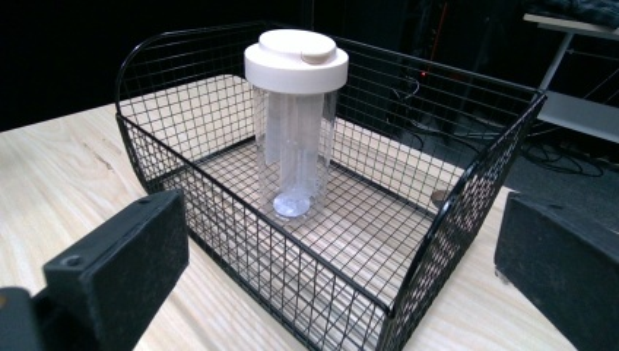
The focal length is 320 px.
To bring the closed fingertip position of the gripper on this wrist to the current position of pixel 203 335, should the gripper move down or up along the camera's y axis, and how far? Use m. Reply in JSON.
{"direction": "down", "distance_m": 0.117}

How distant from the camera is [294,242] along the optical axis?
18.7cm

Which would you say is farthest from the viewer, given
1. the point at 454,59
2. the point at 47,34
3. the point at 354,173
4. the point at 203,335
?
the point at 454,59

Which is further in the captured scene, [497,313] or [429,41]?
[429,41]

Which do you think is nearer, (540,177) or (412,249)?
(412,249)

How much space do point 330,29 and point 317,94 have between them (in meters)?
1.516

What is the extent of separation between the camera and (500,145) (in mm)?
178

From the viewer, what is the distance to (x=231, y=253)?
306 mm

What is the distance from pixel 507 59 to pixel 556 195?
2.340 feet

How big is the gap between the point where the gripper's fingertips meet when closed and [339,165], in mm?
317

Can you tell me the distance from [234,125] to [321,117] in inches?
11.47

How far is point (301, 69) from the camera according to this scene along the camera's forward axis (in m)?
0.229

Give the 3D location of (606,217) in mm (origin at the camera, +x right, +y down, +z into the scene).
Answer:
(1372, 193, 1454)

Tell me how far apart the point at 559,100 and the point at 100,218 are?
1.974 meters

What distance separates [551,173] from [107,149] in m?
2.047

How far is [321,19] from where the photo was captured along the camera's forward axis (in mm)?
1560

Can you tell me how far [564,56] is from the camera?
149.4cm

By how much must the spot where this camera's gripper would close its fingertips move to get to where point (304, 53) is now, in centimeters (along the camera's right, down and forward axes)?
(-1.2, -9.4, 11.6)

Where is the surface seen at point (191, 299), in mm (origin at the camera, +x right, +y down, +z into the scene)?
(-99, 105, 268)

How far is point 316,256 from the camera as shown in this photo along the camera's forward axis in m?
0.178

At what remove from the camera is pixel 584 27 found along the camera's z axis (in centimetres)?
107.2

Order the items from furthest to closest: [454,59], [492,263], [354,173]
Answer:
[454,59]
[354,173]
[492,263]

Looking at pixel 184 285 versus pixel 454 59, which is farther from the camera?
pixel 454 59

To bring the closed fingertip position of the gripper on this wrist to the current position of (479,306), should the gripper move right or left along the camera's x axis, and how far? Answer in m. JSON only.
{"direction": "right", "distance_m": 0.140}

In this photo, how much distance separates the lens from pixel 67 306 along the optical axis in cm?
5.5

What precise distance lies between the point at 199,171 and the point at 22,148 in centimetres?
36.6

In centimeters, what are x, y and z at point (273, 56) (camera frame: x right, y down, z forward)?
(-2.6, -8.8, 23.5)
